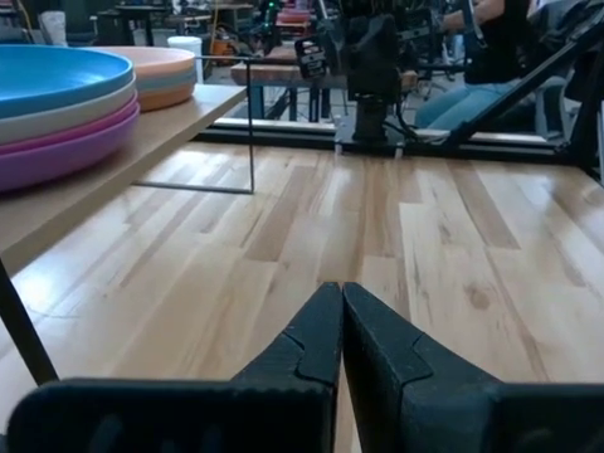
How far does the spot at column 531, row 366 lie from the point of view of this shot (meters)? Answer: 0.309 meters.
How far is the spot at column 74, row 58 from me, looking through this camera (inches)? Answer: 12.4 inches.
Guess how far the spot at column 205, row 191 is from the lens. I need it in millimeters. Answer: 590 millimeters.
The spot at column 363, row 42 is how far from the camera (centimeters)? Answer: 53.2 centimeters.
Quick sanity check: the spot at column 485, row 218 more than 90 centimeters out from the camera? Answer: Nope.
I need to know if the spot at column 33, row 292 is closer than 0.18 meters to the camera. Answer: Nope.
